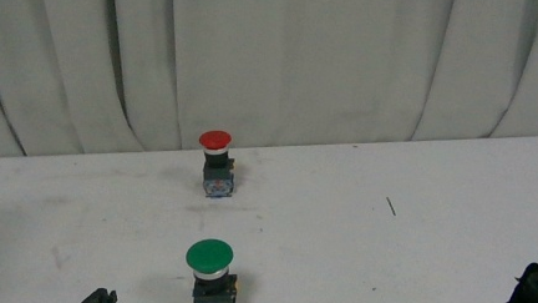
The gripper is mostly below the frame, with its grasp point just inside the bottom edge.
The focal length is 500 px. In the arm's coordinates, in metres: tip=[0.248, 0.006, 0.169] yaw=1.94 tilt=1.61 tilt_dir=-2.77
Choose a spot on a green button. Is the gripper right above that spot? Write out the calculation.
Green button: pixel (211, 254)
Where the gripper would land: below the picture
Offset right in the picture ≈ -0.052 m
Offset up in the picture ≈ 0.250 m
Picture right, in the arm's axes = (cos(yaw), sin(yaw)) = (cos(1.94), sin(1.94)) = (-0.361, 0.933)
Picture up, in the arm's axes = (-sin(yaw), cos(yaw)) = (-0.933, -0.361)
Move = offset right × picture right + offset up × picture up = -0.052 × (-0.361, 0.933) + 0.250 × (-0.933, -0.361) = (-0.214, -0.139) m
Goal = tip + move = (0.248, 0.006) + (-0.214, -0.139) = (0.034, -0.133) m
Length of the move = √((-0.214)² + (-0.139)²) = 0.255 m
Lined up (within 0.02 m)? 0.255 ≥ 0.02, so no
